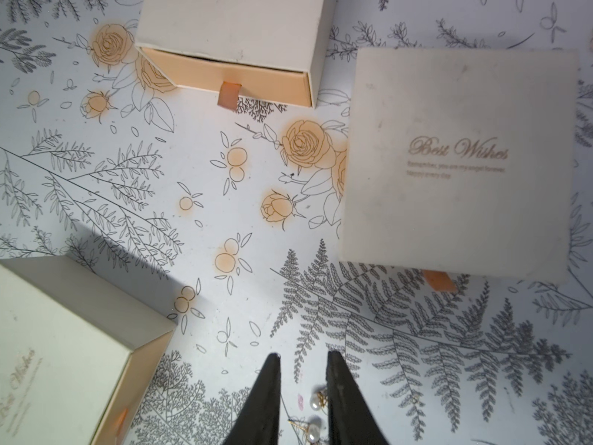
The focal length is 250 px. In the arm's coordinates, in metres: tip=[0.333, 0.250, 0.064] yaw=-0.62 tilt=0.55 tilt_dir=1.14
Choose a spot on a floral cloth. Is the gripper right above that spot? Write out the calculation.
Floral cloth: at (212, 185)
Going straight down, the gripper lands at: (312, 326)
Offset right in the image ~ -0.062 m
Offset up in the image ~ 0.077 m
Image right, in the arm's axes = (cos(yaw), sin(yaw)) = (cos(-0.62), sin(-0.62)) = (0.814, -0.581)
Image up, in the arm's axes = (-sin(yaw), cos(yaw)) = (0.581, 0.814)
Move = offset right * image right + offset up * image up = -0.062 * (0.814, -0.581) + 0.077 * (0.581, 0.814) = (-0.006, 0.099) m
New position = tip + move = (0.333, 0.250) + (-0.006, 0.099) = (0.327, 0.349) m
Distance to move = sqrt((-0.006)**2 + 0.099**2) = 0.099 m
Lined up (within 0.02 m)? 0.099 >= 0.02, so no
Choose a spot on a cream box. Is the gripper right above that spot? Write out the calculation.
Cream box: at (37, 347)
Going straight down, the gripper lands at: (312, 326)
Offset right in the image ~ -0.135 m
Offset up in the image ~ -0.005 m
Image right, in the arm's axes = (cos(yaw), sin(yaw)) = (cos(-0.62), sin(-0.62)) = (0.814, -0.581)
Image up, in the arm's axes = (-sin(yaw), cos(yaw)) = (0.581, 0.814)
Move = offset right * image right + offset up * image up = -0.135 * (0.814, -0.581) + (-0.005) * (0.581, 0.814) = (-0.113, 0.074) m
New position = tip + move = (0.333, 0.250) + (-0.113, 0.074) = (0.220, 0.324) m
Distance to move = sqrt((-0.113)**2 + 0.074**2) = 0.135 m
Lined up (within 0.02 m)? 0.135 >= 0.02, so no
